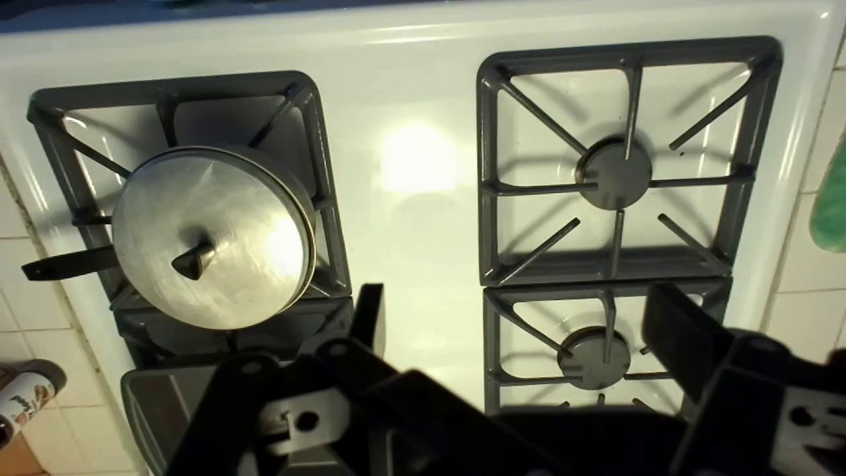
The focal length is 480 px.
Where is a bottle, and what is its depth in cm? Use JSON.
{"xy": [30, 396], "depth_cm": 51.9}
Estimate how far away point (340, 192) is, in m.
0.479
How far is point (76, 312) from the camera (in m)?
0.536
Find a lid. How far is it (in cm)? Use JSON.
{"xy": [231, 271], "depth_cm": 39.7}
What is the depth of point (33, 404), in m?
0.519
